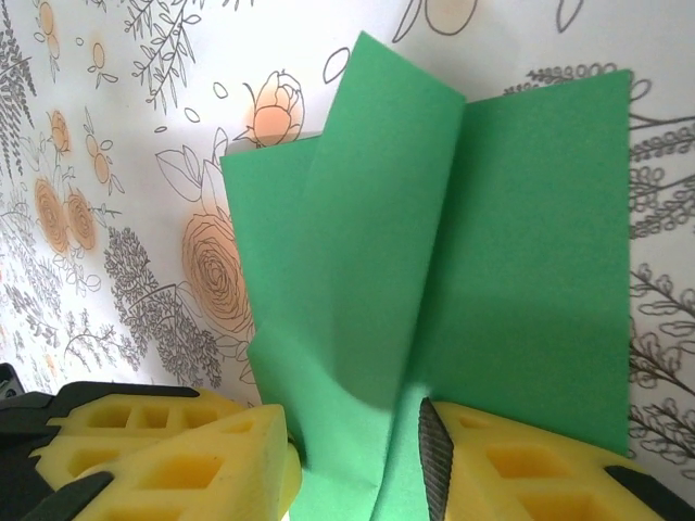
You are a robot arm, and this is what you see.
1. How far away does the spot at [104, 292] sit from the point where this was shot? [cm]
Its depth is about 19.9 centimeters.
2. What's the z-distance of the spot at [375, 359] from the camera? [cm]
Around 9.4 centimeters.
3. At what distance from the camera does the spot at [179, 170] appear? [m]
Roughly 0.132 meters from the viewpoint.
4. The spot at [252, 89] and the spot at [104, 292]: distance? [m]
Looks like 0.145 meters.
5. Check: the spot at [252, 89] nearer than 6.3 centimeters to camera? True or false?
false
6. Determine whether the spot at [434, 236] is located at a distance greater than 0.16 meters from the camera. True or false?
false
